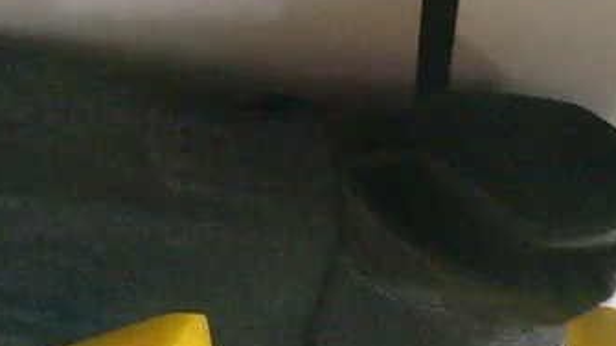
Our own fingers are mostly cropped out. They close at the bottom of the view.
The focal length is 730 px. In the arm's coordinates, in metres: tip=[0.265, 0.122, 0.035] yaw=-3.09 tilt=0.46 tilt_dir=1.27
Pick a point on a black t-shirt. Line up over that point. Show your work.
Black t-shirt: pixel (493, 212)
Where the gripper would land: (411, 176)
Error right in the image: about 0.011 m
Error up in the image: about 0.015 m (as if seen from straight overhead; perspective puts the point's pixel below the landing spot)
Image right, in the arm's axes = (cos(yaw), sin(yaw)) = (cos(-3.09), sin(-3.09)) = (-0.999, -0.052)
Image up, in the arm's axes = (-sin(yaw), cos(yaw)) = (0.052, -0.999)
Move = error right * image right + error up * image up = 0.011 * (-0.999, -0.052) + 0.015 * (0.052, -0.999) = (-0.010, -0.016) m
New position = tip + move = (0.265, 0.122) + (-0.010, -0.016) = (0.255, 0.106) m
Distance to move = sqrt((-0.010)^2 + (-0.016)^2) = 0.019 m
Lined up before moving (within 0.02 m)? 0.019 < 0.02, so yes
